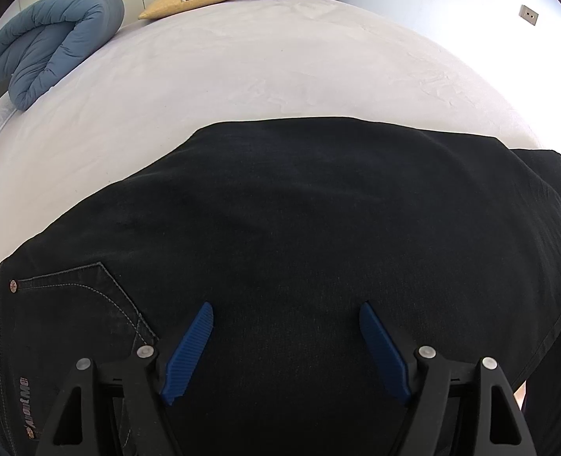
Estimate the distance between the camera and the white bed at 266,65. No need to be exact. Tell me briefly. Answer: Looks like 9 inches.
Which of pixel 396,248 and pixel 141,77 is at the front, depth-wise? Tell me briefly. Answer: Pixel 396,248, I think.
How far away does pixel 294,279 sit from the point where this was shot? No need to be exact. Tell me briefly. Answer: Somewhere near 4 inches.
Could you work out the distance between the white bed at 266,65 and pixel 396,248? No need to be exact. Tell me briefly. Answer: Somewhere around 10 inches.
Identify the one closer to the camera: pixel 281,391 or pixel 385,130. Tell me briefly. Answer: Looks like pixel 281,391.
